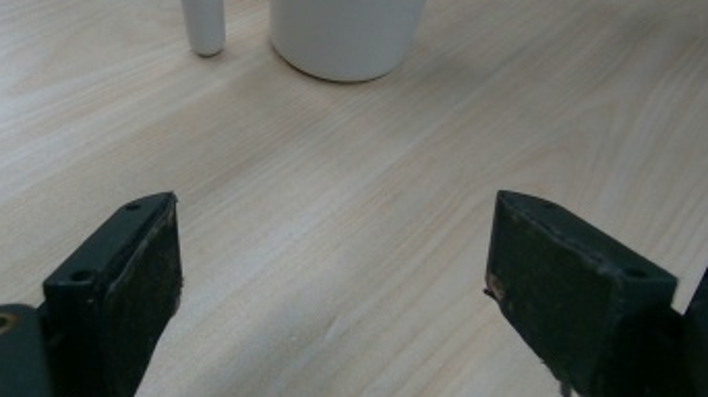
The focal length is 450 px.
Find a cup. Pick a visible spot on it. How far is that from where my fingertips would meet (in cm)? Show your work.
Where the fingertips would meet: at (338, 216), depth ≈ 11.4 cm
Cup: at (355, 1), depth ≈ 17.6 cm
Forward = object depth − fingertip depth = 17.6 − 11.4 = 6.2 cm
Right of the fingertips ≈ 1.2 cm
Down from the fingertips ≈ -8.0 cm
Distance = √(forward² + right² + down²) = √(6.2² + 1.2² + (-8.0)²) = 10.2 cm
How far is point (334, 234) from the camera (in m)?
0.163
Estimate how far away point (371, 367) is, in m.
0.136
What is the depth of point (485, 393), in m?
0.134
